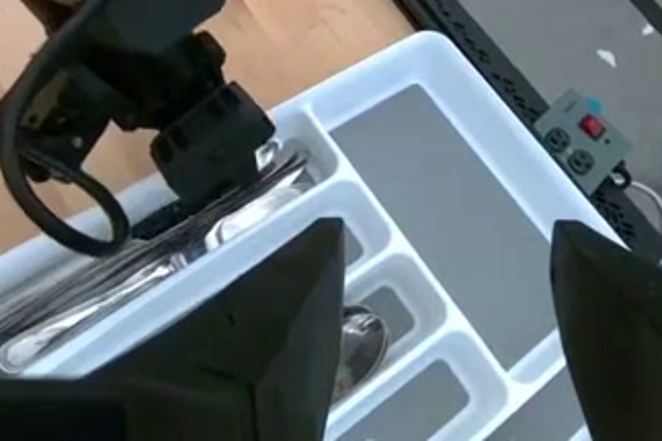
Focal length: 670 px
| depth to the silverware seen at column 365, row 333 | 406 mm |
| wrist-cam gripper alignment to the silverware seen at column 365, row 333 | 25 mm left, 203 mm down |
